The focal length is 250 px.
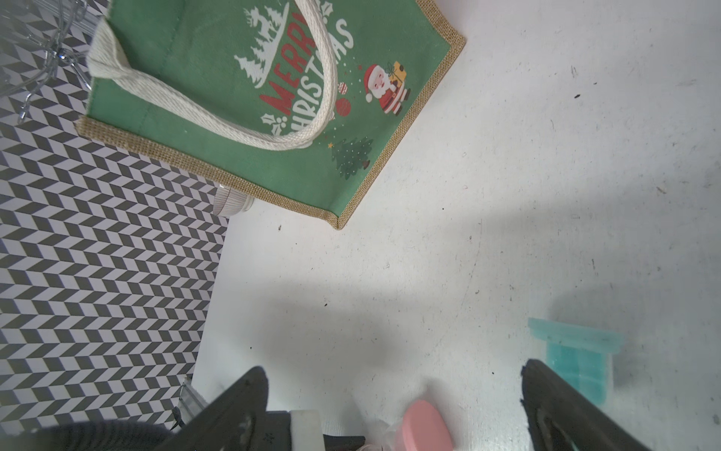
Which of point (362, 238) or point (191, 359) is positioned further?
point (191, 359)

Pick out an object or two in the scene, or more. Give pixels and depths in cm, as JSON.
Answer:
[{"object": "canvas bag", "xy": [219, 79], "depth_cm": 19.4}, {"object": "teal hourglass", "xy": [578, 352], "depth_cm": 13.8}]

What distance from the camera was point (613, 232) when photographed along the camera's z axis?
0.158 meters

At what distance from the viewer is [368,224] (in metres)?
0.313

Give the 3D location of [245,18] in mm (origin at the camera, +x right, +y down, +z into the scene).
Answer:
(-94, -147, 184)

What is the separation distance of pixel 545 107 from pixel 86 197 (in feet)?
2.769

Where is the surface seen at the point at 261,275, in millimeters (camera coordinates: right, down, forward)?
(-215, 74, 478)

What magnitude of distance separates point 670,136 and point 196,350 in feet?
3.027

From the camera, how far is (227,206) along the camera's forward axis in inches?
21.91

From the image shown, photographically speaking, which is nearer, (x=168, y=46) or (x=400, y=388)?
(x=168, y=46)

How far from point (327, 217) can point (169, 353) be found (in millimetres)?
622

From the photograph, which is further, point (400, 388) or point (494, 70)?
point (494, 70)

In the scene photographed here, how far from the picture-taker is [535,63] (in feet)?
0.728

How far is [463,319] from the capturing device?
204 mm

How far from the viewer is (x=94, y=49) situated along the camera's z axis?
15.5cm

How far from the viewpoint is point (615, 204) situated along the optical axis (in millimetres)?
161

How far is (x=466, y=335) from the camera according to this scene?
0.654 feet

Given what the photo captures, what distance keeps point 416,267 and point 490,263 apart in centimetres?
6.9
